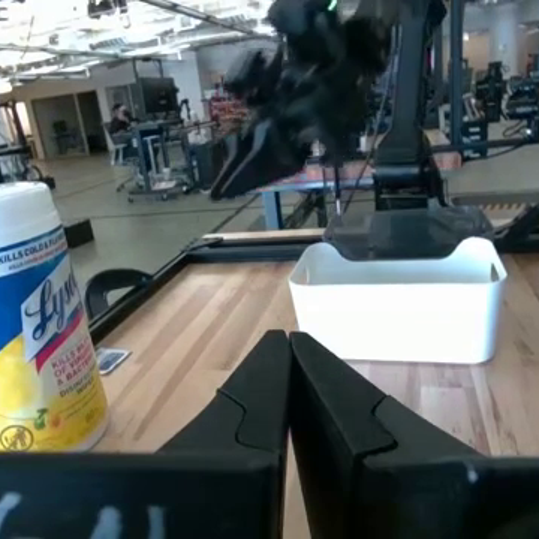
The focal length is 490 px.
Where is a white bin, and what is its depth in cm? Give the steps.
Position in the image: (385, 309)
Edges: (294, 300), (500, 300)
Span in pixels = 500 − 294 = 206 px
Actual span ≈ 17.5 cm
Depth = focal length × actual span ÷ span in pixels = 490 × 17.5 ÷ 206 = 41.6 cm
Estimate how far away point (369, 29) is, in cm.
49.9
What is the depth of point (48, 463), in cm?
3.4
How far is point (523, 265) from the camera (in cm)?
62.9
